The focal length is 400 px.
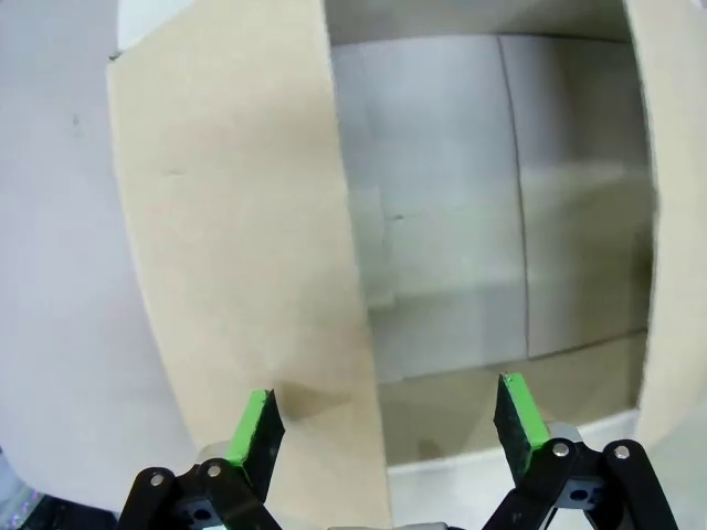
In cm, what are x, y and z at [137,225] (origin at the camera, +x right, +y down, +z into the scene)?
(-10.1, -2.1, 16.9)

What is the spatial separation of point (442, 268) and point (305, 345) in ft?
0.52

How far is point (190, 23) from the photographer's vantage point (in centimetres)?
13.3

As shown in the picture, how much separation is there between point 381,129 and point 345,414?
18.6 centimetres

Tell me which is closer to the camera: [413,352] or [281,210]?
[281,210]

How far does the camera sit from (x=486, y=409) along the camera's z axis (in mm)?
269

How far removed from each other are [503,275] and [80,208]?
340mm

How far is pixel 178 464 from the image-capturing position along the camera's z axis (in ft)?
1.11

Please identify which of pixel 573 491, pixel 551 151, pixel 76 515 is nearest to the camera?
pixel 573 491

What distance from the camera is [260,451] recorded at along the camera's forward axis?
112 mm

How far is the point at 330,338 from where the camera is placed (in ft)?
0.48

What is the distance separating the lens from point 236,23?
4.97 inches

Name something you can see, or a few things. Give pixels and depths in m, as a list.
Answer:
- box floor [442, 221]: 0.273 m

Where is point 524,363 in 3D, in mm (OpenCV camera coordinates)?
(138, 75, 300)

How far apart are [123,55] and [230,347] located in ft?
0.49

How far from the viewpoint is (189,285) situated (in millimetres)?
165

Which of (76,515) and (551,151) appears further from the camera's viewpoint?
(76,515)

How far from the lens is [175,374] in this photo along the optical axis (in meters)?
0.19
